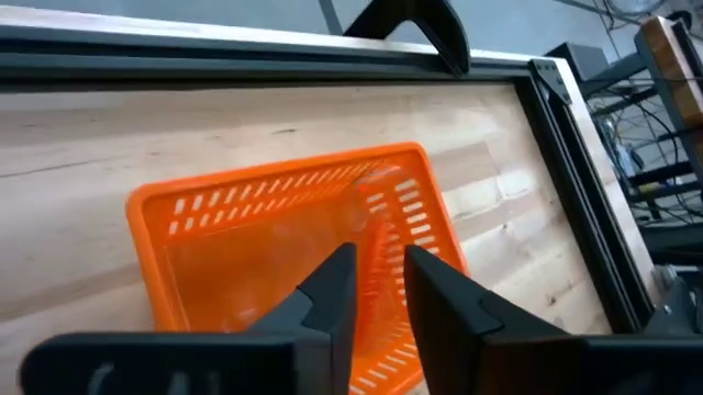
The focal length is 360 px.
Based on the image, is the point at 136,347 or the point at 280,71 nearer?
the point at 136,347

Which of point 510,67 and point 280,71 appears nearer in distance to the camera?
point 280,71

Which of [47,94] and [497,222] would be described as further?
[497,222]

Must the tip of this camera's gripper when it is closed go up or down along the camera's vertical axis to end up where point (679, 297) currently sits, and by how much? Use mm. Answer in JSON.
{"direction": "down", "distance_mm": 104}

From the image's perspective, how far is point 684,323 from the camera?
1.378 ft

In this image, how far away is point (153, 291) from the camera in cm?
11.7

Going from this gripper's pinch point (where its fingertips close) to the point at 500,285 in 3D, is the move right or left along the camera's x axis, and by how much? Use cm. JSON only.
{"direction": "right", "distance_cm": 11.8}

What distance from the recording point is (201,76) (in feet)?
0.686

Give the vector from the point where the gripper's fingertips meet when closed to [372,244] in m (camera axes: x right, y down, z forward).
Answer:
(0.002, 0.010, 0.128)

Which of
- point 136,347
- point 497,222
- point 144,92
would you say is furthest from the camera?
point 497,222

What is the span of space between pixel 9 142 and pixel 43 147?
0.035 feet

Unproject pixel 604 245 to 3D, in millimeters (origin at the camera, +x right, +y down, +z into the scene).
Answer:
(289, 51, 406)

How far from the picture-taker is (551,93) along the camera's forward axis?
1.475ft

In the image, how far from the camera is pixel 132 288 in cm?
15.7

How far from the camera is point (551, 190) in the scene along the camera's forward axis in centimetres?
41.1

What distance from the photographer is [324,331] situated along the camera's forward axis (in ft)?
0.186

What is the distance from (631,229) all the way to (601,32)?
3163 millimetres

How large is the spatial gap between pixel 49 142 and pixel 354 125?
179mm

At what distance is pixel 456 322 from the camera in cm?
6.7

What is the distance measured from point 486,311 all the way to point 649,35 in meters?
1.649

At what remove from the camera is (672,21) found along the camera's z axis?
1317mm

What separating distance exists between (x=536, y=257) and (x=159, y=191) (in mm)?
345

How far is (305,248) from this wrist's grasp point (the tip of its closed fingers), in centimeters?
11.3

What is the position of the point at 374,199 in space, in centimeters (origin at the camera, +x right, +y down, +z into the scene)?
(1.3, -0.1, 24.3)

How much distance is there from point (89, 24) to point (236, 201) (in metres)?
0.120

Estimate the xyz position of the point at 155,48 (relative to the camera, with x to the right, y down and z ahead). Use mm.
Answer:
(-111, -85, 196)

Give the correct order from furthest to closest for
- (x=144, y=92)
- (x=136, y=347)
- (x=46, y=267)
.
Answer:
(x=144, y=92) > (x=46, y=267) > (x=136, y=347)
